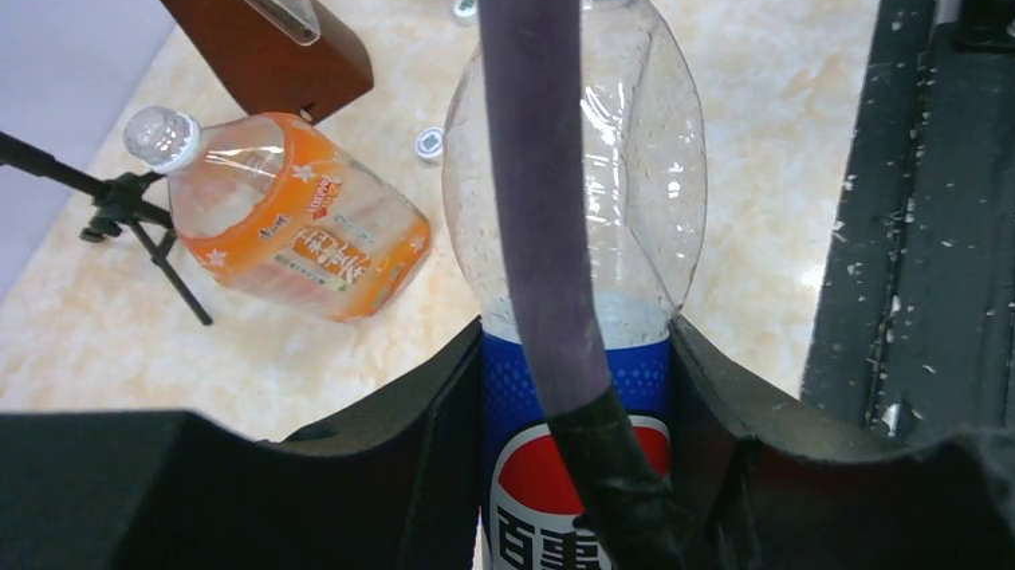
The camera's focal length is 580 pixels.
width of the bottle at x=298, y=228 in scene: 96 mm
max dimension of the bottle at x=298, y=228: 189 mm
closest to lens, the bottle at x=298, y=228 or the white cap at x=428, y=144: The bottle
